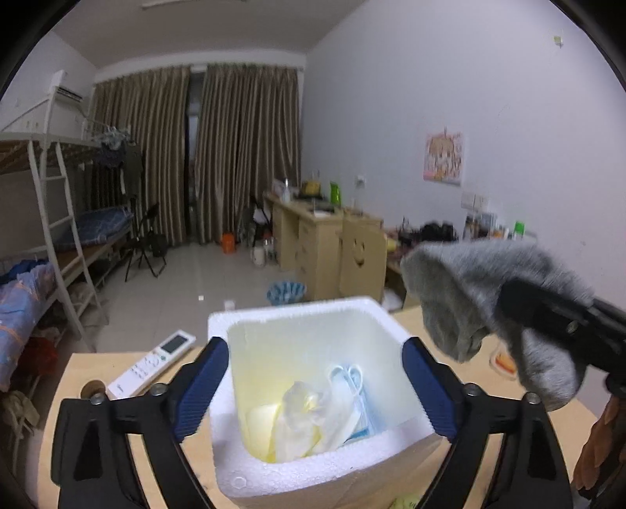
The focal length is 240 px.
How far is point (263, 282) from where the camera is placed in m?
2.300

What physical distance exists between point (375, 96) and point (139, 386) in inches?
87.85

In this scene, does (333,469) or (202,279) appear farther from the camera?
(202,279)

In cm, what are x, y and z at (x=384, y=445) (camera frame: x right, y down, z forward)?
(4.0, 9.9, 10.7)

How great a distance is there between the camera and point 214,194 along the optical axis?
9.988ft

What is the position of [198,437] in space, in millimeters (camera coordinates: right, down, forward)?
(-147, 210, 227)

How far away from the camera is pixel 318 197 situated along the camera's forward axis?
2.653 metres

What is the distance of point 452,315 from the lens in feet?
0.330

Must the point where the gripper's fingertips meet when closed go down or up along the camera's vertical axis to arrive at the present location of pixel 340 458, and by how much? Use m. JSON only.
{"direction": "down", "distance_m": 0.065}

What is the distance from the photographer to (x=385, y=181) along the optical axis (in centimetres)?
168.5

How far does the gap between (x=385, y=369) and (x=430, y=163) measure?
4.723 feet

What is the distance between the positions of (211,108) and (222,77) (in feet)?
1.712

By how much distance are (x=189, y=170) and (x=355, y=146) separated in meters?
2.431

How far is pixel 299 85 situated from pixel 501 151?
3.274m

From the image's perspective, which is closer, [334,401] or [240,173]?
[334,401]

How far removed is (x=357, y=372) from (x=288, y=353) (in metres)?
0.086

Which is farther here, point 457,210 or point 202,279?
point 202,279

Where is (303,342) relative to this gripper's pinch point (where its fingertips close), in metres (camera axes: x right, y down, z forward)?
(-0.012, 0.039, 0.117)

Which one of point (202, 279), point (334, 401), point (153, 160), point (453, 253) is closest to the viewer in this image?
point (453, 253)

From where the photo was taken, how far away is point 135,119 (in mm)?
2125

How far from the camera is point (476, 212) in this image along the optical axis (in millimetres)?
1014

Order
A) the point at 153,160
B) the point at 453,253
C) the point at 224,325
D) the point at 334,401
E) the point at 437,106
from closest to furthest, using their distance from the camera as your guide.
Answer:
the point at 453,253 → the point at 224,325 → the point at 334,401 → the point at 437,106 → the point at 153,160

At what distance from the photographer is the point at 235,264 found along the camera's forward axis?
2647 millimetres

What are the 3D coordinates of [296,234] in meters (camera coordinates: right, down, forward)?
(-0.179, -0.381, 2.434)

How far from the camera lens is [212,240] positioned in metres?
3.304

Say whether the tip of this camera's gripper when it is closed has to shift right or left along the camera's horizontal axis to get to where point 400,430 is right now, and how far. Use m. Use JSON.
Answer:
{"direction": "right", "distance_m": 0.053}

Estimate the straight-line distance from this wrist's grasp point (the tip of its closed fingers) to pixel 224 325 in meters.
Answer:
0.110
